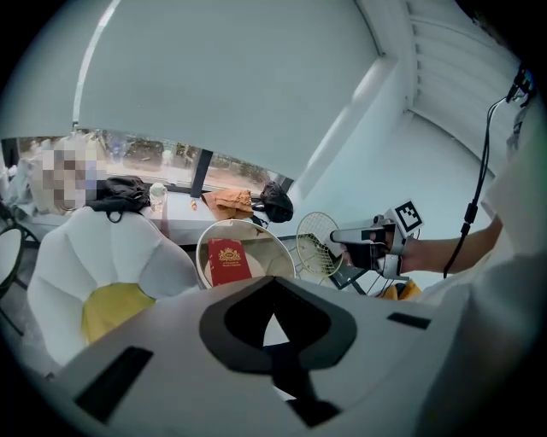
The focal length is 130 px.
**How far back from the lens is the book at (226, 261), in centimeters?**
55.4 centimeters

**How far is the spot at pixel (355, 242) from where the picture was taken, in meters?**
0.242 meters

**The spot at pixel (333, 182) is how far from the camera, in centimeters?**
140.6 centimeters

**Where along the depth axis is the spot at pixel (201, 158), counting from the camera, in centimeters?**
74.1 centimeters

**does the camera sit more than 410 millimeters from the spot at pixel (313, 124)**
yep

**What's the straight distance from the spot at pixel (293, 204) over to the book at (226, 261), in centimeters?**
102.1 centimeters

